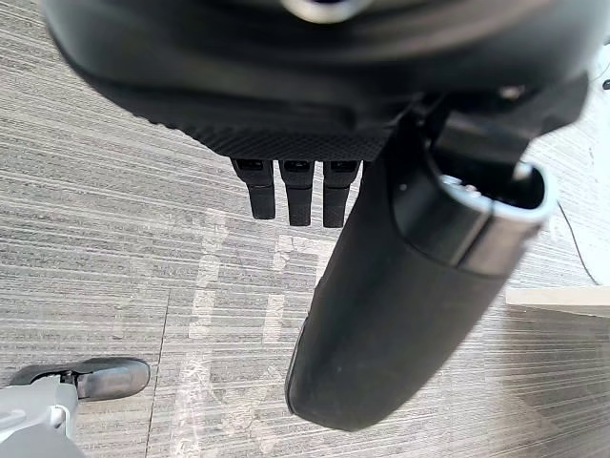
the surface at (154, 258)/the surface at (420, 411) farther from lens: the surface at (420, 411)
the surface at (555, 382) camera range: 114.4 centimeters
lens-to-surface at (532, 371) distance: 108.7 centimeters
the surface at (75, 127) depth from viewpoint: 50.7 centimeters
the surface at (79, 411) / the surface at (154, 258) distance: 28.5 centimeters
